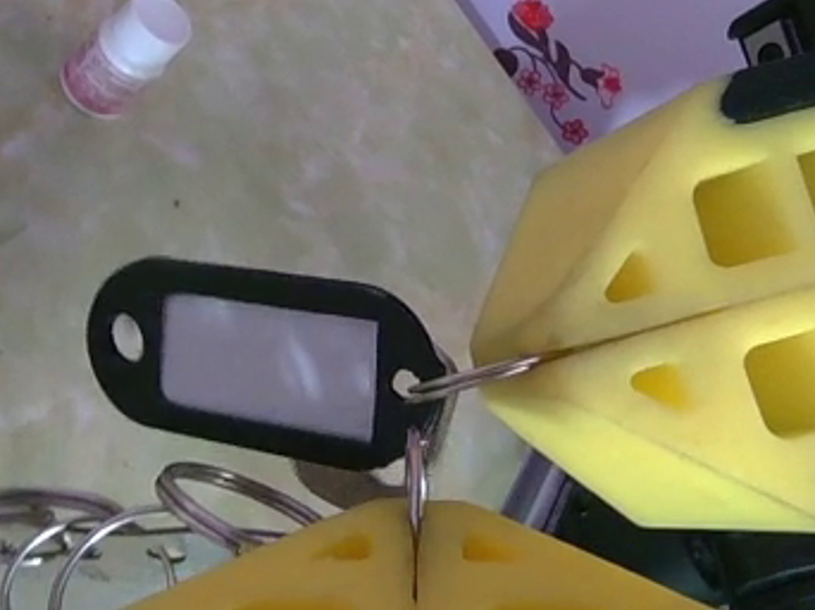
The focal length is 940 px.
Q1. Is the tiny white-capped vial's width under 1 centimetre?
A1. no

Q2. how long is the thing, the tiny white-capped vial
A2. about 5.7 centimetres

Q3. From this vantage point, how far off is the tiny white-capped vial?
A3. about 34.3 centimetres

